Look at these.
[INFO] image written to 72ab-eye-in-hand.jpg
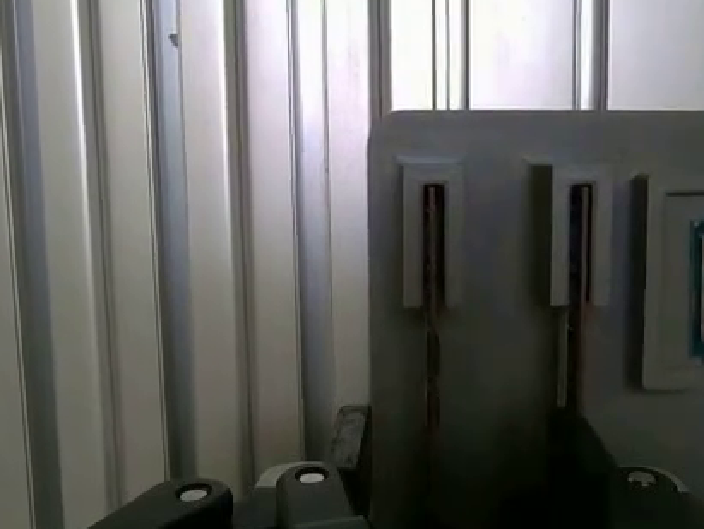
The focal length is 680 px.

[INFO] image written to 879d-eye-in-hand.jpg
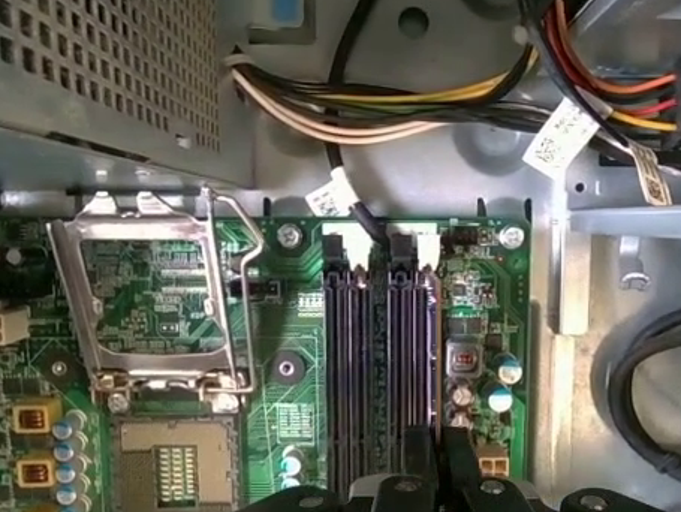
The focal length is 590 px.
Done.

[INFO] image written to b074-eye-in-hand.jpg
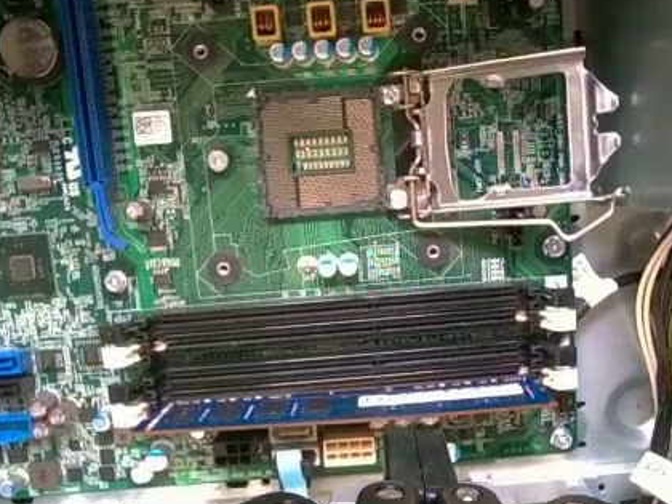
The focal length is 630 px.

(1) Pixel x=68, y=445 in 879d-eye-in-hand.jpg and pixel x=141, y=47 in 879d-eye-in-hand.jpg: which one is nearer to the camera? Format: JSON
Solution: {"estimate": "pixel x=141, y=47 in 879d-eye-in-hand.jpg"}
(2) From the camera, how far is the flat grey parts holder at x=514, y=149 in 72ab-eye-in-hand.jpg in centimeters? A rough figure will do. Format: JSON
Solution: {"estimate_cm": 18}
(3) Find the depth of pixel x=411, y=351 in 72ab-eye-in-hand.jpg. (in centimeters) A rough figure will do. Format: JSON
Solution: {"estimate_cm": 18}
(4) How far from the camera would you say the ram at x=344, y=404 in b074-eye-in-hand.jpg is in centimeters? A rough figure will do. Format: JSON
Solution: {"estimate_cm": 21}
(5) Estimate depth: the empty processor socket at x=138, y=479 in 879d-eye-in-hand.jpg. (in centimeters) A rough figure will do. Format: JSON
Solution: {"estimate_cm": 20}
